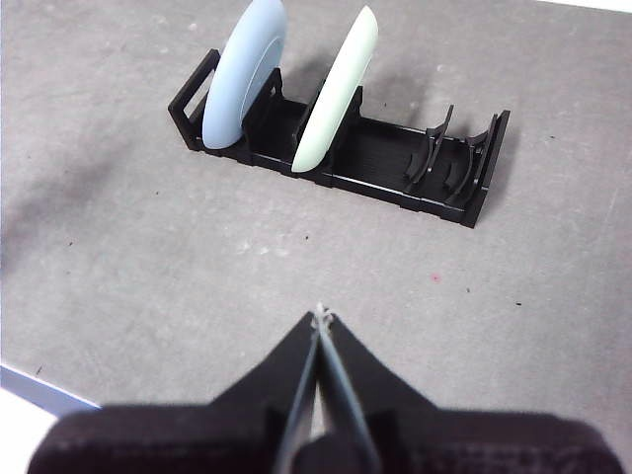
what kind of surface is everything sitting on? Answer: a flat, speckled grey-brown surface
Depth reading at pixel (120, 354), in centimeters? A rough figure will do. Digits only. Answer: 49
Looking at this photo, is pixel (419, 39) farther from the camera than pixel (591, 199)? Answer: yep
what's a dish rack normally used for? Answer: It holds dishes upright so they can dry or be stored.
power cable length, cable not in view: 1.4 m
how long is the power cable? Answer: 1.4 m
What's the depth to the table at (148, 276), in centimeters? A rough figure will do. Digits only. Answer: 53
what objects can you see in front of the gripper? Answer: blue plate, pale green plate, black rack
